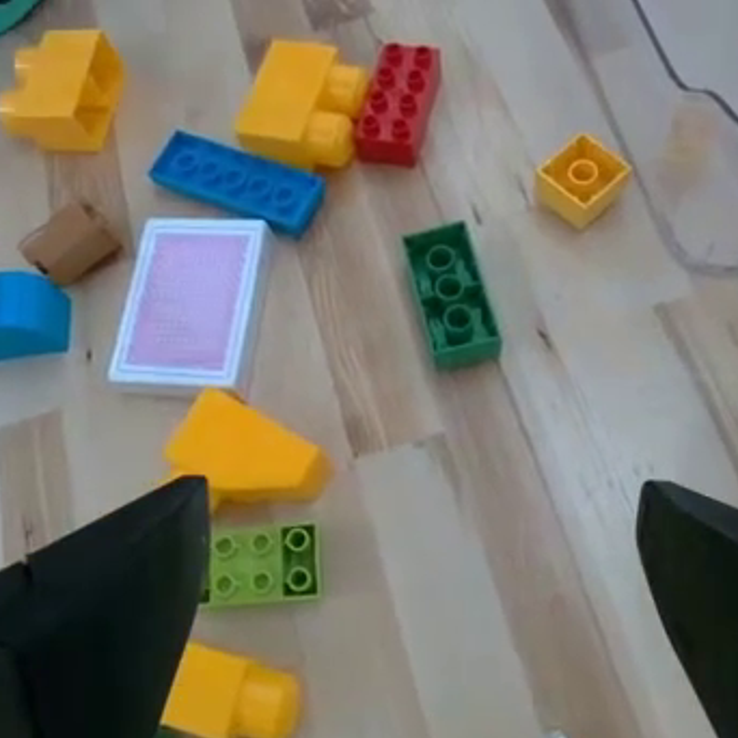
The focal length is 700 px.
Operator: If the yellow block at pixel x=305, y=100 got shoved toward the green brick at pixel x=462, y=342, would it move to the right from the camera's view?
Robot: yes
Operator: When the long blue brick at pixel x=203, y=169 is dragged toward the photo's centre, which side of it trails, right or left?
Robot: left
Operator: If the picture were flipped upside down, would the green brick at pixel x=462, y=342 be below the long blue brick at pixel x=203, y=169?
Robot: no
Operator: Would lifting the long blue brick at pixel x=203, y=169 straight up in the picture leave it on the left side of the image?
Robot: yes
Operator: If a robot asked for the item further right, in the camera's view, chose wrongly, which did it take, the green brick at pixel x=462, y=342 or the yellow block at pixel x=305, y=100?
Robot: the yellow block
